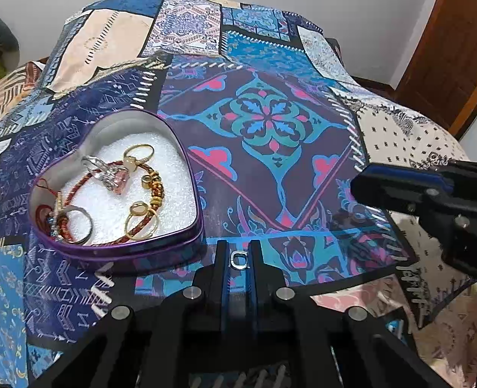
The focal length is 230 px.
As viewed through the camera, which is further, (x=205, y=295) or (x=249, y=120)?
(x=249, y=120)

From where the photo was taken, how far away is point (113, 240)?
9.7 centimetres

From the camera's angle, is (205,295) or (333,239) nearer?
(205,295)

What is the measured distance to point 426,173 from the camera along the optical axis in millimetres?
89

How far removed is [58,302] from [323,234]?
173mm

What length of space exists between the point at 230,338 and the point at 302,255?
0.217 feet

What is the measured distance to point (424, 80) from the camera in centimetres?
128.2

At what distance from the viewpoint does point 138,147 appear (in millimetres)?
130

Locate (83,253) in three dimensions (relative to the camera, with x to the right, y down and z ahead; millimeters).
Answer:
(-73, 28, 90)

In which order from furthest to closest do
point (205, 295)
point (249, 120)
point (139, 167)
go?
point (249, 120), point (139, 167), point (205, 295)

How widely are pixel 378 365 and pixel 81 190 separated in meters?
0.149

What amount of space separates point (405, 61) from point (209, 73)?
2178 mm

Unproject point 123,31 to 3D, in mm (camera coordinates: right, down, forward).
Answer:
(-256, -359, 377)

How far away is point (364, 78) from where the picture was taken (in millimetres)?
1620

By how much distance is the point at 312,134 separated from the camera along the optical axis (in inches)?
7.42

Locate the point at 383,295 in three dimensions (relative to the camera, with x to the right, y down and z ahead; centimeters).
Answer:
(9.7, 6.8, 12.4)

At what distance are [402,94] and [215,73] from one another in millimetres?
2146

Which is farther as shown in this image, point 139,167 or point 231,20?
point 231,20

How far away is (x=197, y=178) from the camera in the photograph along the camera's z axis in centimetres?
15.1

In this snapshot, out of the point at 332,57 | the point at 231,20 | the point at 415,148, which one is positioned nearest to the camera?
the point at 415,148

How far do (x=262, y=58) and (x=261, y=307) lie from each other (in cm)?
48.3

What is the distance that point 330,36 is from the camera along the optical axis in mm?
1258

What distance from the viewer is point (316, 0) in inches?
39.86
